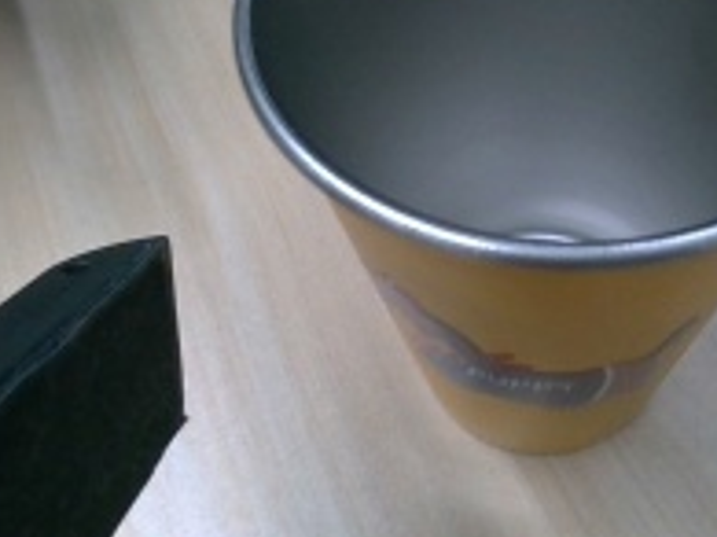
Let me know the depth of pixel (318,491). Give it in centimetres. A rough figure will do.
19
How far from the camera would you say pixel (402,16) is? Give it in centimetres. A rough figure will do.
14
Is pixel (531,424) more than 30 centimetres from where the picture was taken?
nope
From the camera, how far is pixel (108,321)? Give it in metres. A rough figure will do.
0.08
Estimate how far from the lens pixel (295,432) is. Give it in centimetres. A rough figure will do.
19
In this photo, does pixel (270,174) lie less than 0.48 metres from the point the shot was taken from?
yep
